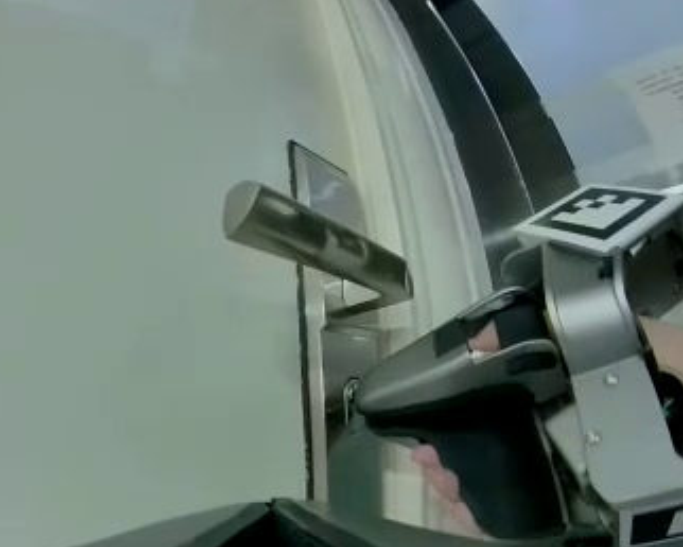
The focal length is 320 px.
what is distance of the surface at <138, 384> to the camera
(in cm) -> 11.3 centimeters.
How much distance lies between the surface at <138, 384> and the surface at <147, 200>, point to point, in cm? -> 9.4 centimeters.
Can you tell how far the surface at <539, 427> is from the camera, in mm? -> 128 millimeters.
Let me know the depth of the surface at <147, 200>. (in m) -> 0.147 meters.
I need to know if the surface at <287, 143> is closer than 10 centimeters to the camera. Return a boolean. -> False
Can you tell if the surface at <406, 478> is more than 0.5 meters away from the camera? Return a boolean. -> False
